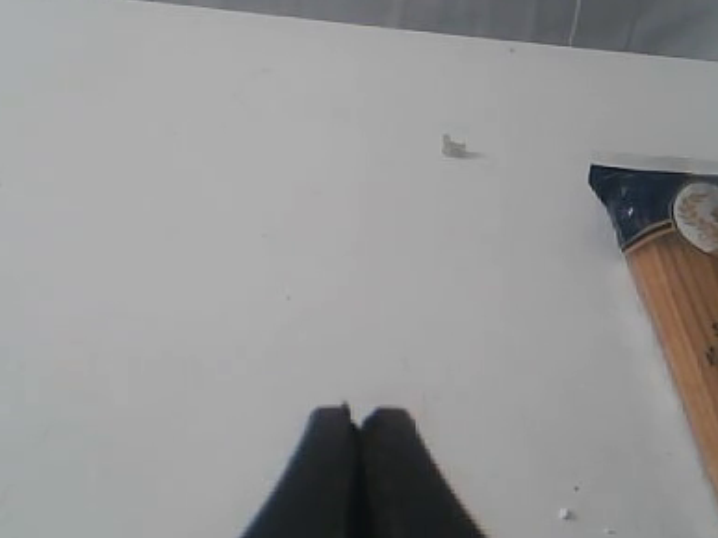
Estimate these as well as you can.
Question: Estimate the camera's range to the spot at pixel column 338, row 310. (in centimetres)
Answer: Approx. 42.0 centimetres

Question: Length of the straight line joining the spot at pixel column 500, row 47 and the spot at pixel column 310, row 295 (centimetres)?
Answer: Approx. 35.8 centimetres

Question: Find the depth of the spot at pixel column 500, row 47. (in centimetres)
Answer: Approx. 70.4 centimetres

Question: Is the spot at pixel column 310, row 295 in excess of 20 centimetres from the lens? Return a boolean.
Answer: True

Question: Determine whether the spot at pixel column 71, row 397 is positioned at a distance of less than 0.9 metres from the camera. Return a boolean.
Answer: True

